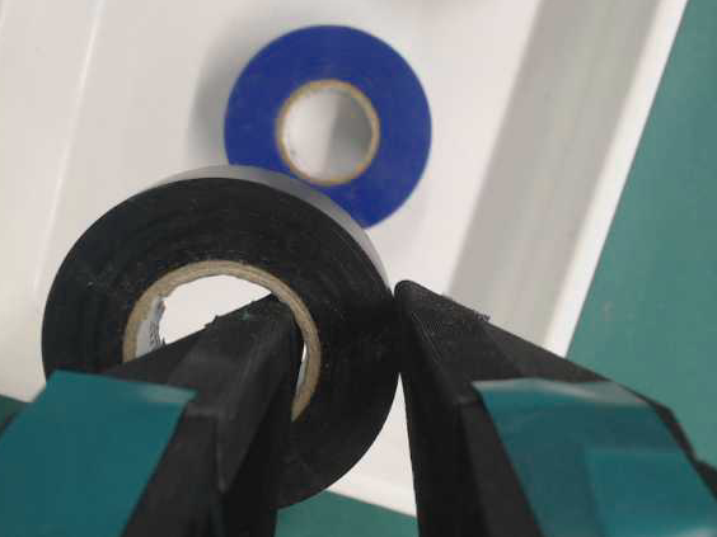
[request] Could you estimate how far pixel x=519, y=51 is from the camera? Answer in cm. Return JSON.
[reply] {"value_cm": 30.5}
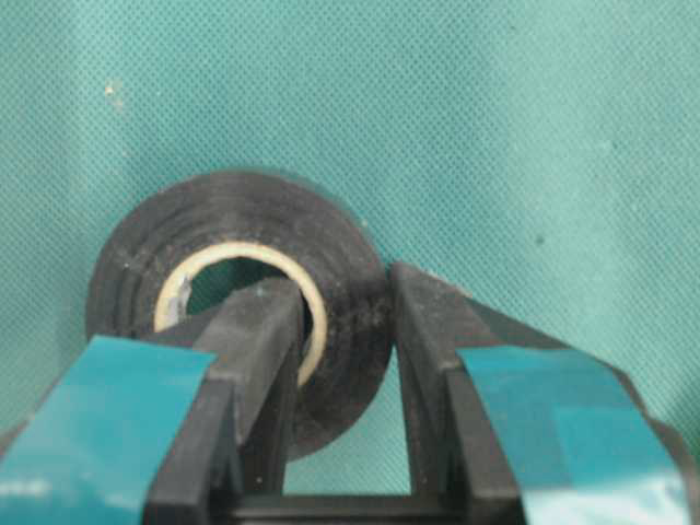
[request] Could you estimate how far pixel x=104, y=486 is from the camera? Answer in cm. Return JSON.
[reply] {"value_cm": 6.4}
